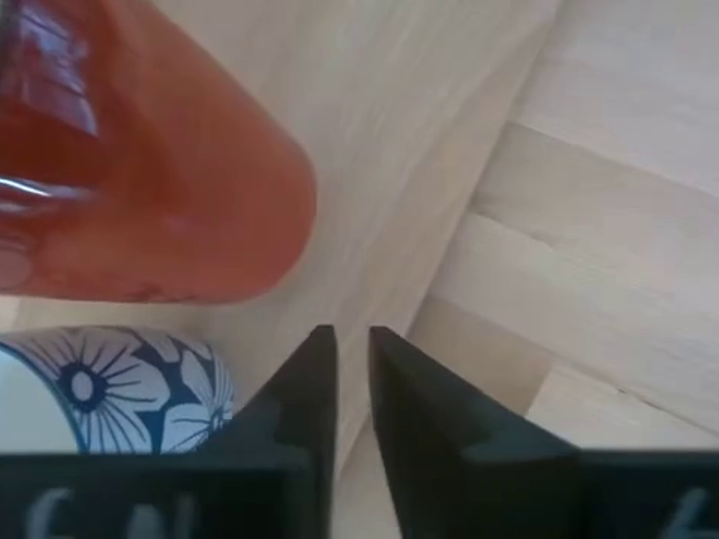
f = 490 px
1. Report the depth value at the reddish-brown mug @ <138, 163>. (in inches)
It's about 4.3 inches away.
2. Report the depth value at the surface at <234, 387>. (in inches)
It's about 9.0 inches away.
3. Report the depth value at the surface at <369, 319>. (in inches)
It's about 8.6 inches away.
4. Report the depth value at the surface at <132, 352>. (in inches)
It's about 6.4 inches away.
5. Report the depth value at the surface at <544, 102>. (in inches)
It's about 9.7 inches away.
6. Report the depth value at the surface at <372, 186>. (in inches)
It's about 8.7 inches away.
